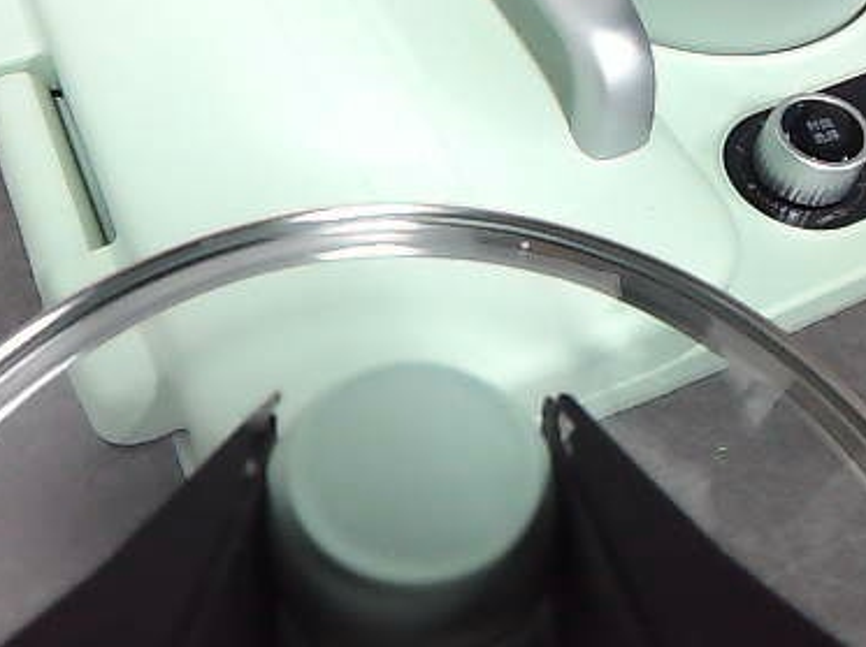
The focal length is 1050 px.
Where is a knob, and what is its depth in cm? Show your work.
Position in the image: (816, 140)
Edges: (786, 200), (837, 99)
Apparent span = √((837 − 786)² + (200 − 99)²) = 113 px
Actual span ≈ 3.9 cm
Distance from the camera = focal length × actual span / apparent span = 1050 × 3.9 / 113 = 36.2 cm
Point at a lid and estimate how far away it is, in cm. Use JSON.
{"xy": [737, 458], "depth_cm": 34.1}
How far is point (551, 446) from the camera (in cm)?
10.6
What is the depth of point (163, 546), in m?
0.088
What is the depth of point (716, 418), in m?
0.340
